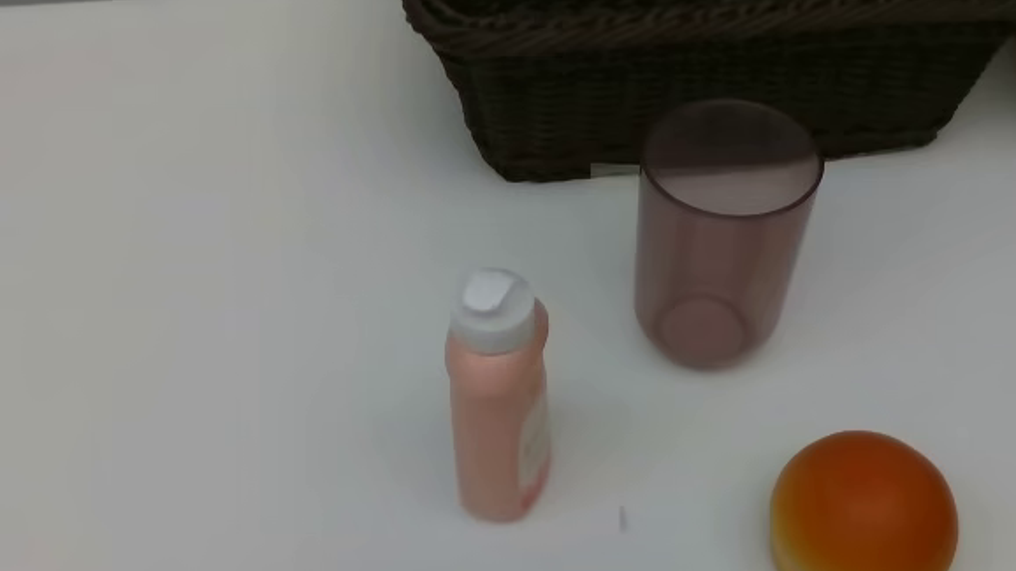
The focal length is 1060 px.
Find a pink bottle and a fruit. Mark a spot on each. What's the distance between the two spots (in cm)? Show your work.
Pink bottle: pixel (500, 404), depth ≈ 35.2 cm
Fruit: pixel (865, 522), depth ≈ 36.9 cm
Offset across the image ≈ 13.1 cm
Depth offset = 36.9 - 35.2 = 1.7 cm
Total distance = √(offset across the image² + depth offset²) = √(13.1² + 1.7²) = 13.2 cm
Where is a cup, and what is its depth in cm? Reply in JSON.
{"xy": [721, 236], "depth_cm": 38.6}
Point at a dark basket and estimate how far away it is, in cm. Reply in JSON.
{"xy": [703, 78], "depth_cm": 48.3}
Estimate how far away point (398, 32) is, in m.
0.600
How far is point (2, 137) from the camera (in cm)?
53.7
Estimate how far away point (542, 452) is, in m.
0.403
